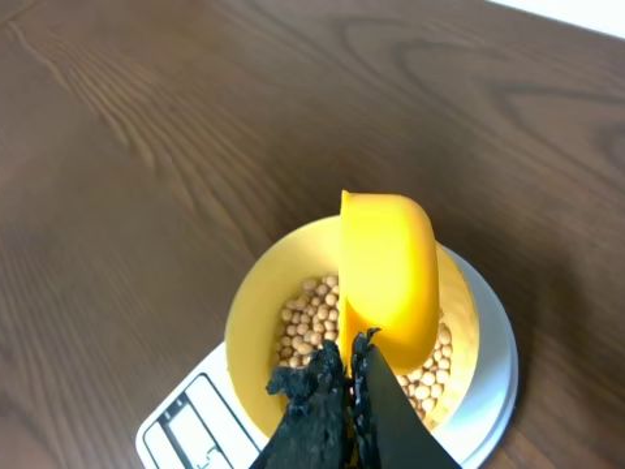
Q1. What's the camera's distance to the point at (164, 388) in m? Roughly is fine. Tell me briefly.
A1. Roughly 0.29 m from the viewpoint.

Q2. Of the two, the point at (624, 159) and the point at (117, 25), which one is farther back? Answer in a sentence.
A2. The point at (117, 25) is deeper.

Q3. How long would a straight line from the point at (154, 95) to the point at (117, 25) be in m? Roughly is fine. Tell me briefly.
A3. 0.19 m or so.

Q4. How far off is the point at (570, 262) from whoever took this picture in m? Roughly is fine. Tell me briefly.
A4. Roughly 0.26 m.

Q5. Work out which of the point at (154, 95) and the point at (419, 175) is closer to the camera. Tell me briefly.
A5. Closer: the point at (419, 175)

Q6. Are the camera and the point at (97, 143) more than 1 m apart?
A6. No.

Q7. How far apart, point to point, are the point at (97, 143) and the point at (624, 159) in m? Roughly is fine. Tell me briefly.
A7. Around 0.48 m, point to point.

